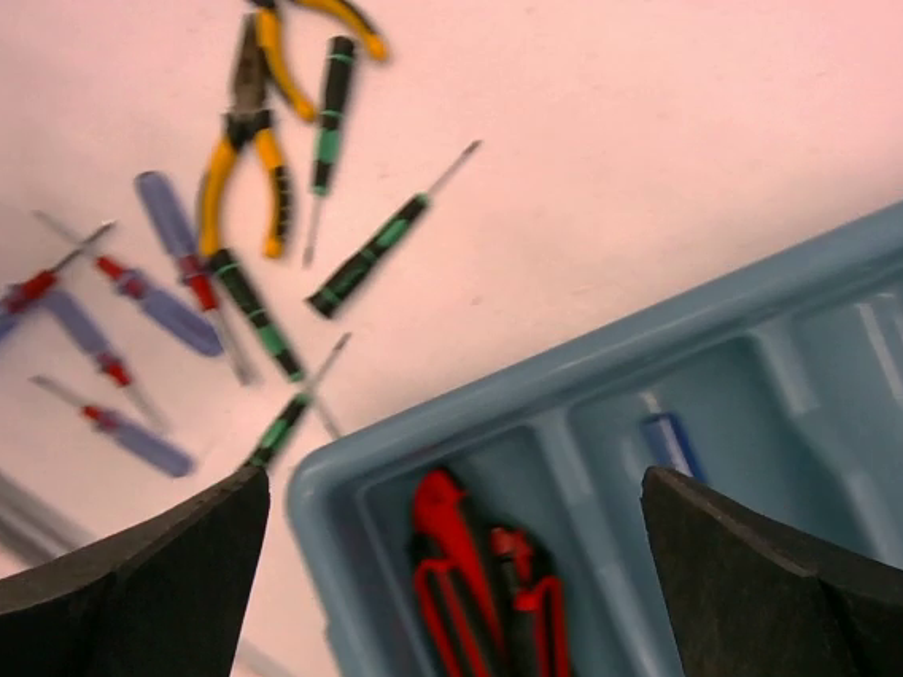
The tray at (x=808, y=366) sits 24.0 cm from the gripper's fingertips.
